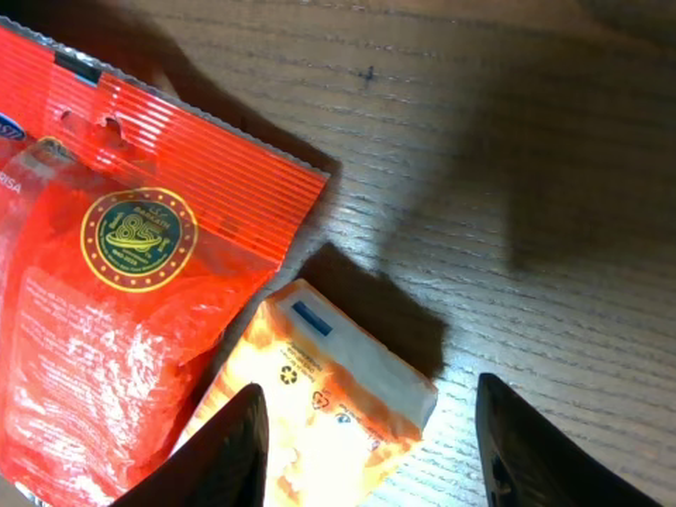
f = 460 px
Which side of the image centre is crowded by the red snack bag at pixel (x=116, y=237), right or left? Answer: Left.
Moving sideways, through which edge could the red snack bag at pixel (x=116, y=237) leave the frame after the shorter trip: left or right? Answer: Left.
